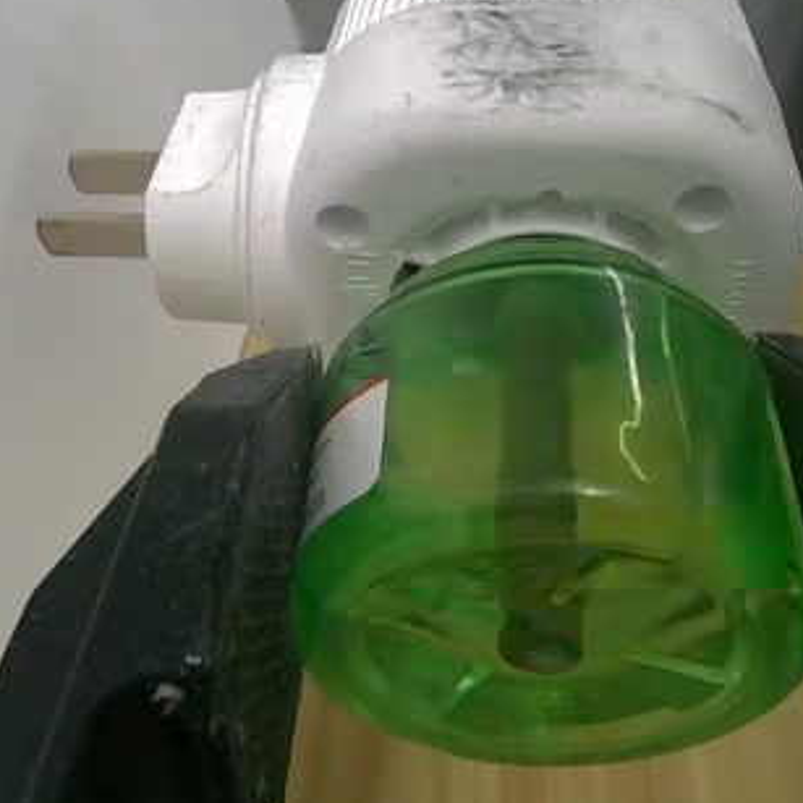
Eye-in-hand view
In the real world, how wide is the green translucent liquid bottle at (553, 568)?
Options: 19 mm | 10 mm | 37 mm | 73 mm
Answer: 37 mm
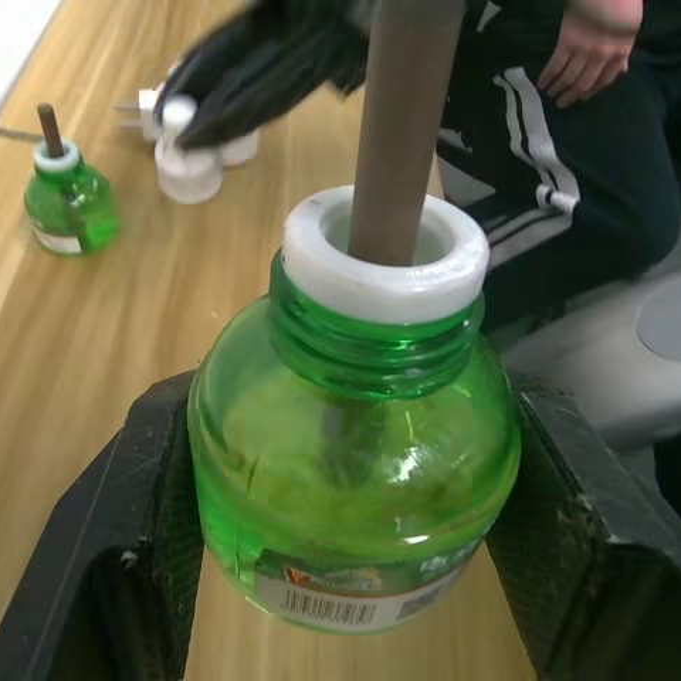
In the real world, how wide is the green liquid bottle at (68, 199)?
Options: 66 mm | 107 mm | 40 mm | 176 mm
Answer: 40 mm
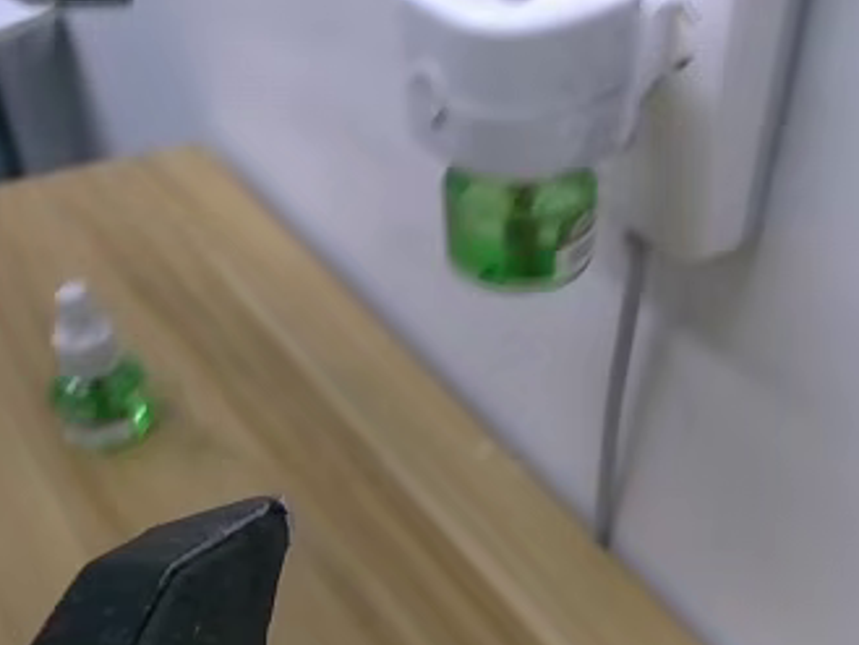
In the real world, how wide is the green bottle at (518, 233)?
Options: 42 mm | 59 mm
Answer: 42 mm
